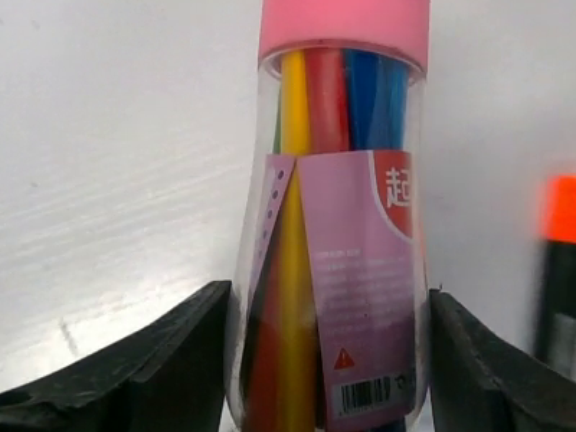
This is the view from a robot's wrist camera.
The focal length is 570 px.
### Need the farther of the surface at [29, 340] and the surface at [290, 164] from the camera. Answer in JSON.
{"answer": "surface at [29, 340]"}

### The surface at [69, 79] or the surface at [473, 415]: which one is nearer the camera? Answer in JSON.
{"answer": "surface at [473, 415]"}

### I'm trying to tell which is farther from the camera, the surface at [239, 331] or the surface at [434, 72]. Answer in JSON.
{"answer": "surface at [434, 72]"}

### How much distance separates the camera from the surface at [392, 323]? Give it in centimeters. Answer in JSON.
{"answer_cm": 11.8}

